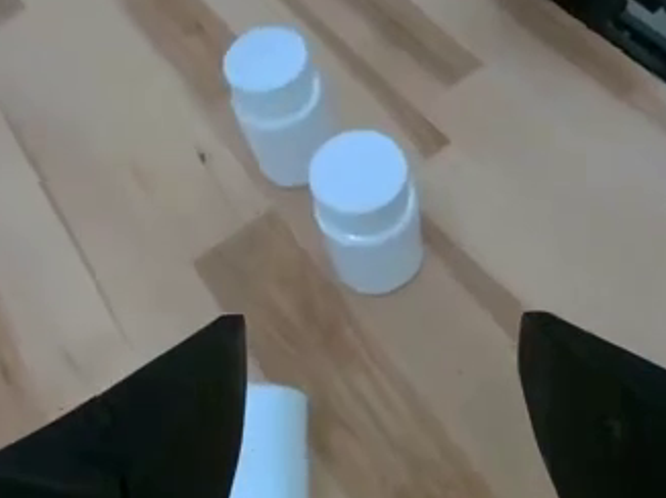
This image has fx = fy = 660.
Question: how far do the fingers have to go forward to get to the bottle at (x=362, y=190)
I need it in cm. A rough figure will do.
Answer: ~13 centimeters

